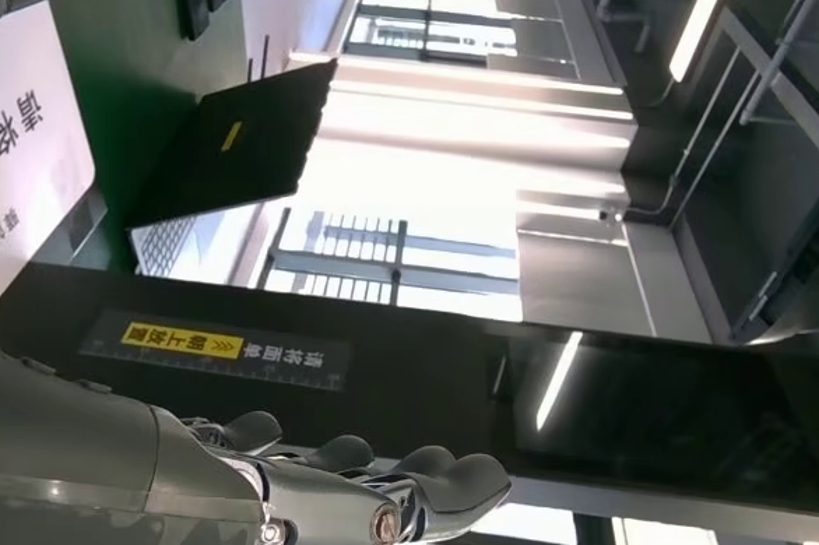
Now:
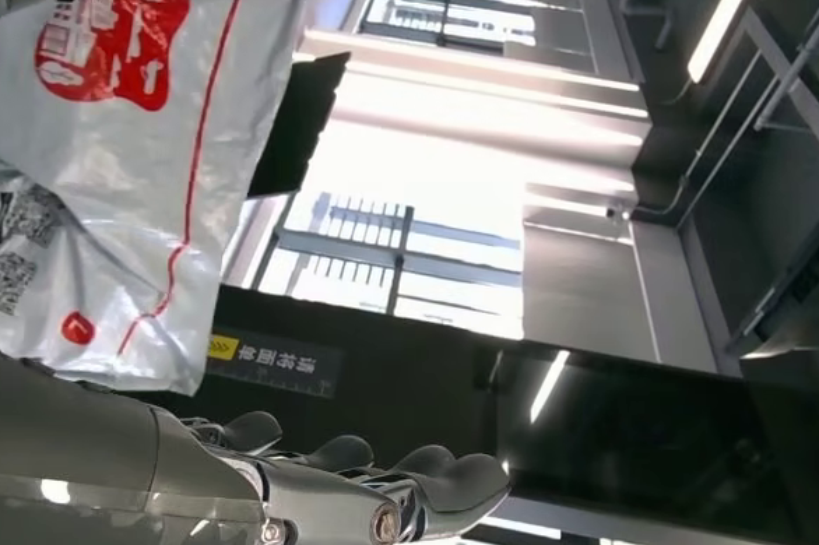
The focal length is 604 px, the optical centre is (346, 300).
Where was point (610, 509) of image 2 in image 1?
[635, 487]
